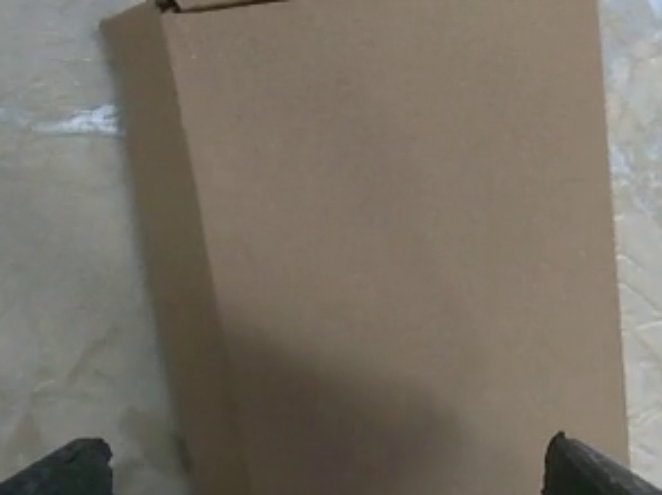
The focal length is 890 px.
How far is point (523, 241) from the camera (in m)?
0.17
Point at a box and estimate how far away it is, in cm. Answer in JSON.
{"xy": [368, 133], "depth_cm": 15.6}
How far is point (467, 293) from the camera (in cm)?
16.8
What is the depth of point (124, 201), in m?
0.17
